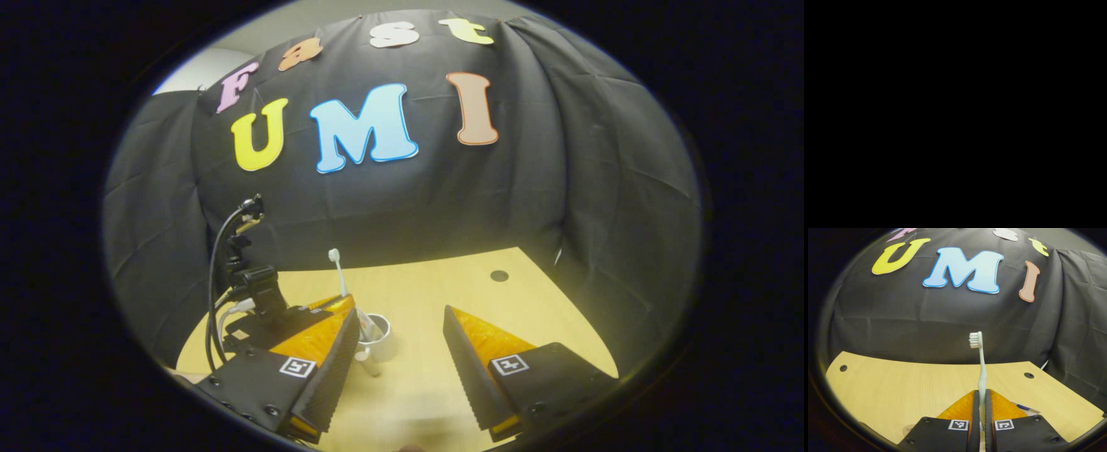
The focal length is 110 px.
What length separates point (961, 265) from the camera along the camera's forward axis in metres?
0.456

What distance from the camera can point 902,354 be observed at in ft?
1.771

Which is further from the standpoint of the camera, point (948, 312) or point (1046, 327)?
point (1046, 327)

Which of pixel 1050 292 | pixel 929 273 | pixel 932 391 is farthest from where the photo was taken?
pixel 1050 292

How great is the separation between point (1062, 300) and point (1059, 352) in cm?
54.9

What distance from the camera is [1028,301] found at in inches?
21.55

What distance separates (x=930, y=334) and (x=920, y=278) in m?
0.337

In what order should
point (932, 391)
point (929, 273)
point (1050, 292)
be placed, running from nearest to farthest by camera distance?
1. point (932, 391)
2. point (929, 273)
3. point (1050, 292)

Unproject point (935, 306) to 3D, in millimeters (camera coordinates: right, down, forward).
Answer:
(-111, -184, 503)

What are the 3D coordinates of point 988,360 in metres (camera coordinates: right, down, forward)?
(0.181, 0.141, 0.615)

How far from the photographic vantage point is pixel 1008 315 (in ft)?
1.829

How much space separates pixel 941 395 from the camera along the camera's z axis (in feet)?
1.058

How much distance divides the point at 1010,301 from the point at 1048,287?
43.2 centimetres

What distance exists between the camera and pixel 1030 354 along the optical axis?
2.137ft

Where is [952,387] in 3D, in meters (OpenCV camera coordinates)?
(-0.025, 0.195, 0.372)

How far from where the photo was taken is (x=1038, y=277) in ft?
1.661

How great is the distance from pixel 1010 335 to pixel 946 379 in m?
0.453

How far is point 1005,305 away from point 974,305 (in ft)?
0.585

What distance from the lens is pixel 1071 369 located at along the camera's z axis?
440 millimetres

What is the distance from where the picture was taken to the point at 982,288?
50.3cm

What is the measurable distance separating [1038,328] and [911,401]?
0.847 metres

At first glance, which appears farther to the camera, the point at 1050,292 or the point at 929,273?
the point at 1050,292

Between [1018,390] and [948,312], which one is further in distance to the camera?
[948,312]
